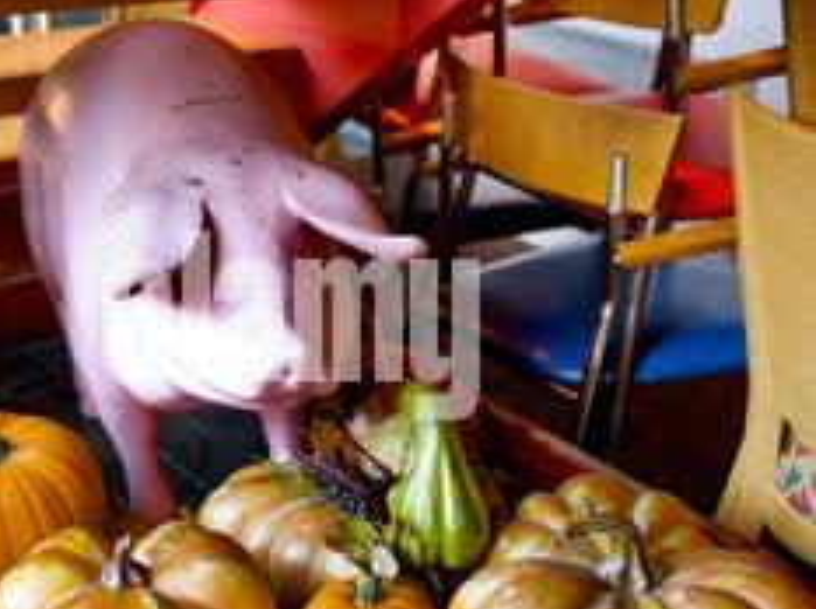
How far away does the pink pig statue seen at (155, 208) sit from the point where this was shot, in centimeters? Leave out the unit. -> 261.8
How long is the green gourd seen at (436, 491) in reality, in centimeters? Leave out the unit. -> 20.7
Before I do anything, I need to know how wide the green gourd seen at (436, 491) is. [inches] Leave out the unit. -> 3.9
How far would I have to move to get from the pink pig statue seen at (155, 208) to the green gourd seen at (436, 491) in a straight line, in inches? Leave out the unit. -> 17.6
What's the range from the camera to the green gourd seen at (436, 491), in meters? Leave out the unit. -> 2.643
